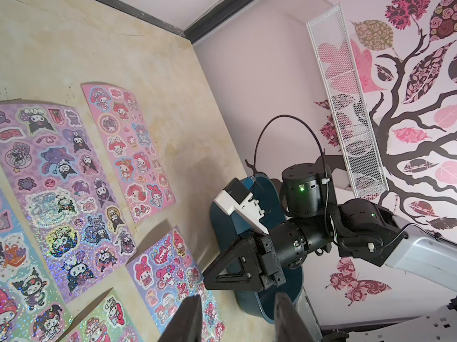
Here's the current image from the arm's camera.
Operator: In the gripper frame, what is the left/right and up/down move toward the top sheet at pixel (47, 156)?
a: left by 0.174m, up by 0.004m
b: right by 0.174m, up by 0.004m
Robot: a
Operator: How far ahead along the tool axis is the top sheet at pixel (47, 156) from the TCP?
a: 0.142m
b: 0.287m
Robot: a
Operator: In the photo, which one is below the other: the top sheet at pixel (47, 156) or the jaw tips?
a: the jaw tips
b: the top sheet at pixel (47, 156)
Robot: a
